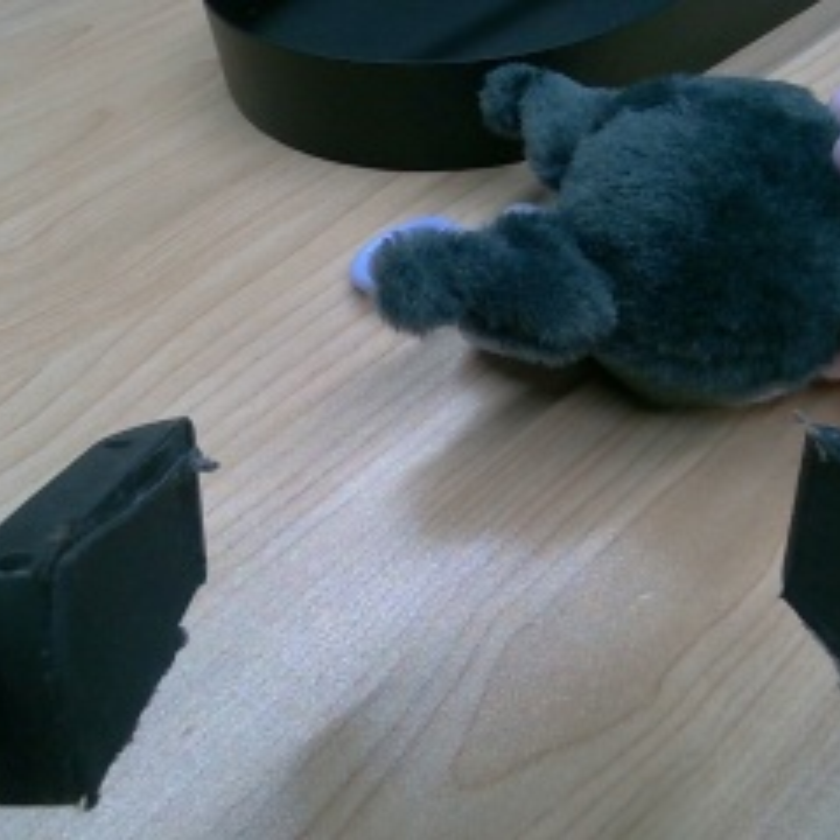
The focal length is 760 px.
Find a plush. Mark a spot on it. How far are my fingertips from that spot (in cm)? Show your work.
Where the fingertips would meet: pixel (485, 471), depth ≈ 11.4 cm
Plush: pixel (782, 239), depth ≈ 12.3 cm
Ahead = object depth − fingertip depth = 12.3 − 11.4 = 0.9 cm
Right of the fingertips ≈ 4.9 cm
Down from the fingertips ≈ -3.7 cm
Distance = √(ahead² + right² + down²) = √(0.9² + 4.9² + (-3.7)²) = 6.2 cm
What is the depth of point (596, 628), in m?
0.129
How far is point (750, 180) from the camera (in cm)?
12.4
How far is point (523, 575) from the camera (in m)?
0.136
